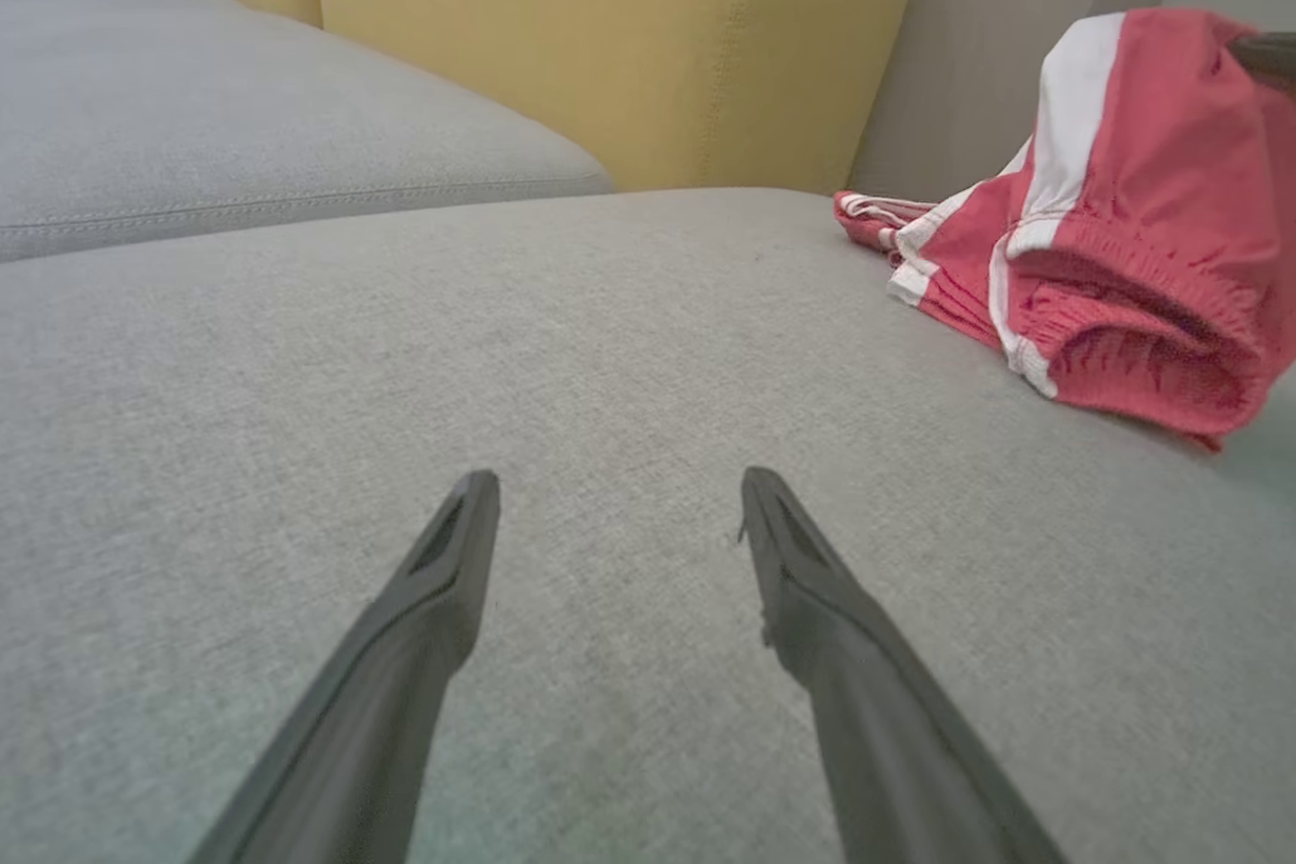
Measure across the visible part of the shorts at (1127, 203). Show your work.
Real size ≈ 16.3 cm
Opposite edges: (1015, 372), (1246, 26)
Apparent size = sqrt((1246 - 1015)^2 + (372 - 26)^2) = 416 px
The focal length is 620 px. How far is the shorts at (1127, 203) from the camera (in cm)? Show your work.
Depth = focal length * real size / apparent size = 620 * 16.3 / 416 = 24.3 cm
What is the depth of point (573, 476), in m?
0.162
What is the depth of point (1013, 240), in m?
0.269
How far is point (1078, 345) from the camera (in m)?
0.264
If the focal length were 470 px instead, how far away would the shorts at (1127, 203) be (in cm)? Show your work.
Depth = focal length * real size / apparent size = 470 * 16.3 / 416 = 18.4 cm
